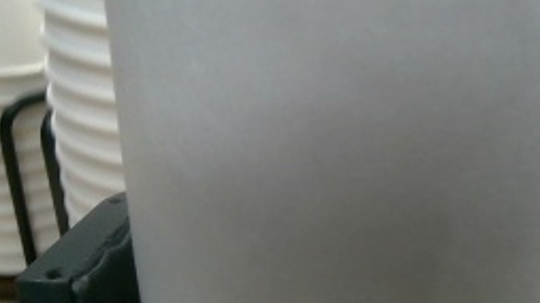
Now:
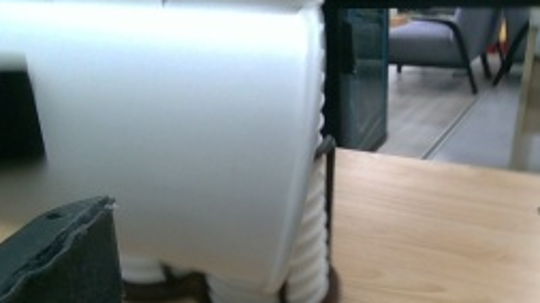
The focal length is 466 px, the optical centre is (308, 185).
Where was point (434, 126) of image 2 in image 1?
hidden
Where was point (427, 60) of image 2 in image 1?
hidden
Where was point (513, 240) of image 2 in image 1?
hidden
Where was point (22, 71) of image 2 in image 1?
moved
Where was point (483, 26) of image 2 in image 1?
hidden
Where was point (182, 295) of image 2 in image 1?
hidden
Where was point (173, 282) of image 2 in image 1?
hidden
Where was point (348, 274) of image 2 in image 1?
hidden
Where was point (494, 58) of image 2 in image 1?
hidden
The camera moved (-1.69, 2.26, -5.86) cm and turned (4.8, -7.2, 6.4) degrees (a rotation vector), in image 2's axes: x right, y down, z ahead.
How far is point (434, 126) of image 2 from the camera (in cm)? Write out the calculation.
Match in image 1: hidden, so can't triangulate
Depth ≈ 268.8 cm
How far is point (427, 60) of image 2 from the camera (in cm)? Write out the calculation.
Match in image 1: hidden, so can't triangulate
Depth ≈ 335.2 cm
